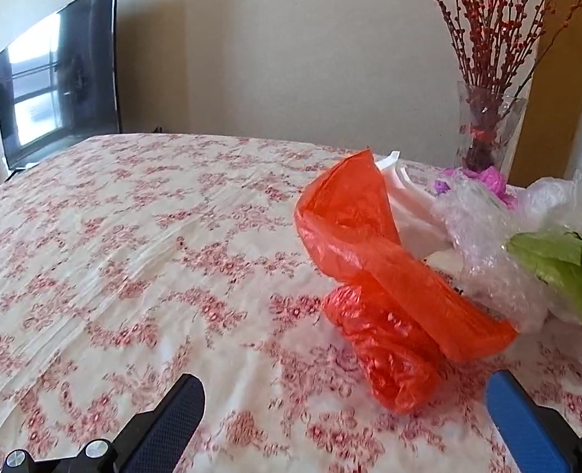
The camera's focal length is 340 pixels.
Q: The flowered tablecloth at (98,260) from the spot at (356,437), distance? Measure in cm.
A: 27.4
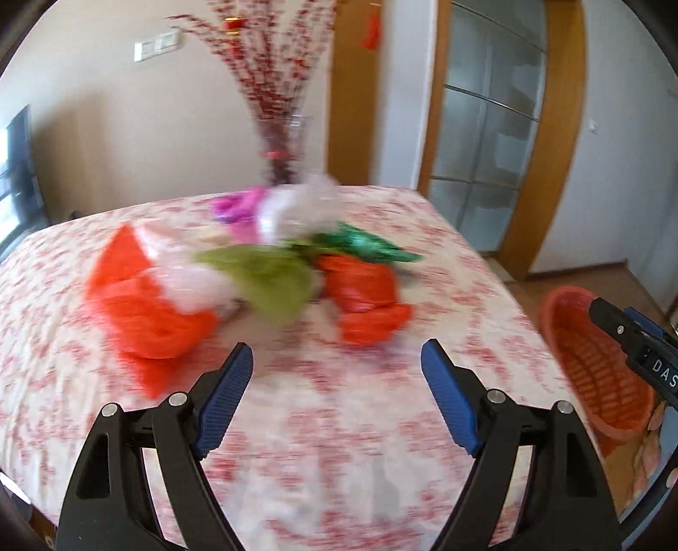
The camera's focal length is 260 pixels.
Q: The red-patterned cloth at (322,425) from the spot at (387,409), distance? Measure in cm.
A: 5.0
